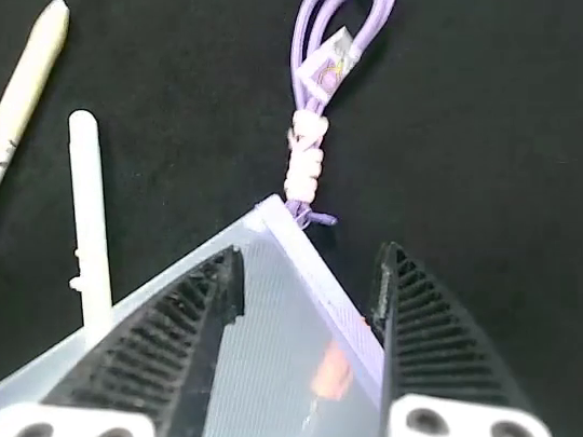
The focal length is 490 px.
Work out how far the spot at (529, 187) is from the spot at (278, 16). I need it in inches. No need to be exact. Reply in plain English. Around 6 inches.
What's the straight distance from the spot at (384, 84) over to the spot at (135, 164) (inches)? No need to be exact. Reply in plain English. Straight line: 5 inches.
What distance separates the spot at (529, 187) from the camera (inches)? No need to be exact. Reply in plain English. Its depth is about 10 inches.
what depth is the spot at (135, 164) at
I need it in inches. No need to be exact. Reply in plain English. Approximately 9 inches.
Tell me how far into the scene the spot at (384, 84) sits, measured from the camera. I need it in inches. No need to be exact. Reply in plain English. Somewhere near 10 inches.
Is the spot at (287, 310) nearer the camera than the spot at (581, 10), or is it the reverse? Reply in plain English. The spot at (287, 310).
What's the depth of the spot at (278, 16) in this frame (inches)? No need to be exact. Reply in plain English. Close to 10 inches.
